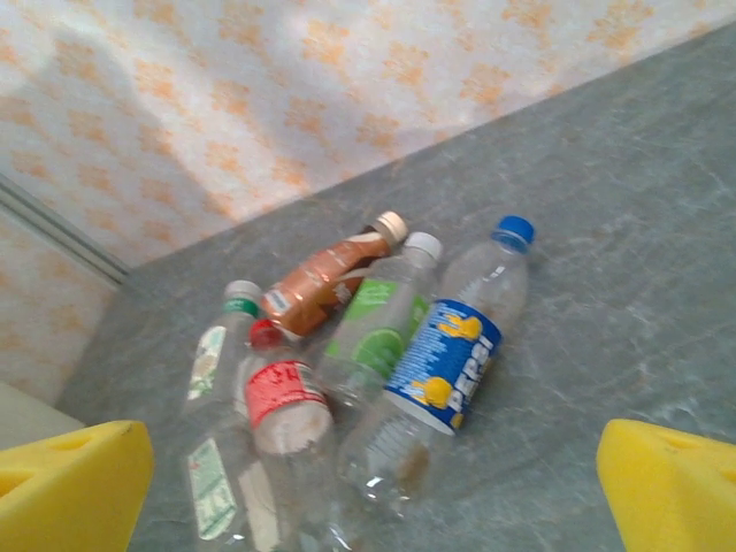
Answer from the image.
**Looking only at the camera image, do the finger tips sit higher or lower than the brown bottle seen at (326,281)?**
lower

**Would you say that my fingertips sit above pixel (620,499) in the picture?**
yes

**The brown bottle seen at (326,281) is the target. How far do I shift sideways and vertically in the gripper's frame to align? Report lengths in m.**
left by 0.045, then down by 0.122

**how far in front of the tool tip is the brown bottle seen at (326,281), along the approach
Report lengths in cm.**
31.1

